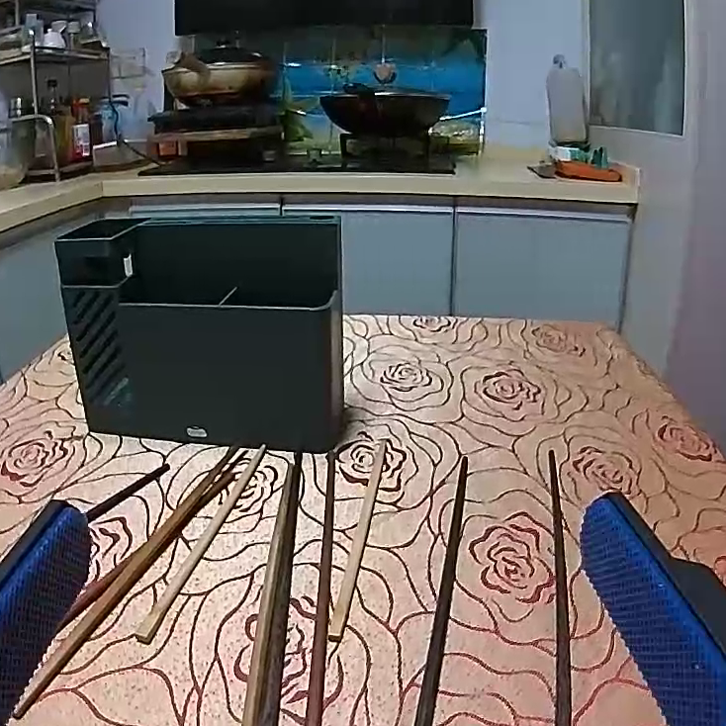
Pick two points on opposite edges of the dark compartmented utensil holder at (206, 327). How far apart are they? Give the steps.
Physical size: about 16.9 cm
Opposite edges: (197, 219), (200, 440)
Apparent size = sqrt((200 - 197)^2 + (440 - 219)^2) = 221 px
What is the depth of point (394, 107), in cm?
131.8
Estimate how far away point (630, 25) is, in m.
1.125
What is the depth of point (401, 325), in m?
0.696
